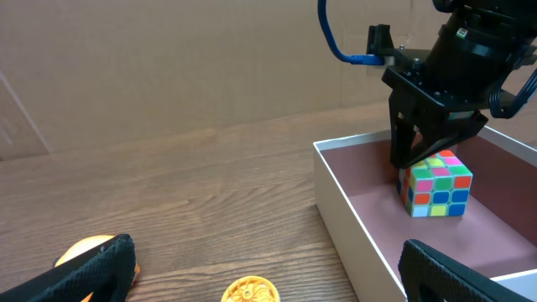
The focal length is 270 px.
Lateral offset direction of the multicoloured puzzle cube relative to the TCP: left or right? Format: JSON Answer: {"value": "right"}
How deep is the yellow disc at pixel [252, 288] relative to the fingertips, in the gripper's pointing direction (cm)? Format: JSON Answer: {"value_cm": 9.1}
Figure out whether the yellow disc at pixel [252, 288] lies left or right of the hand. Format: JSON Answer: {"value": "left"}
What's the distance from my viewpoint to the multicoloured puzzle cube (cm)? Format: JSON Answer: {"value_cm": 28.7}
For alignment with the yellow disc at pixel [252, 288], how much vertical motion in the tool frame does the gripper need (cm)? Format: JSON Use signs: + is down. Answer: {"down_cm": 14.1}
